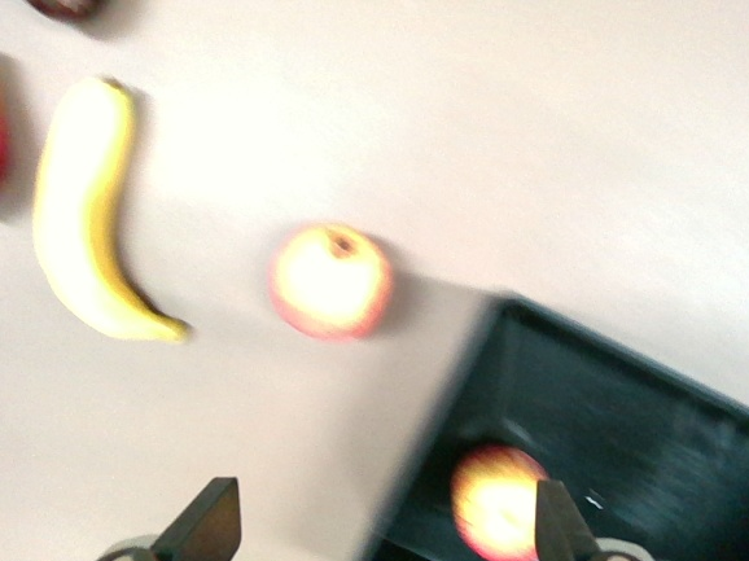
[INFO] left-right and up-down from the gripper axis to the banana at pixel (84, 158): Left 23.0 centimeters / up 15.8 centimeters
[INFO] in-plane offset from the gripper's centerline to the apple at pixel (329, 271): Left 4.5 centimeters / up 7.7 centimeters
[INFO] jaw tips to the apple at pixel (329, 271) forward along the tool axis: 15.5 centimeters
[INFO] TCP advance needed to reach the banana at pixel (84, 158): 20.7 centimeters
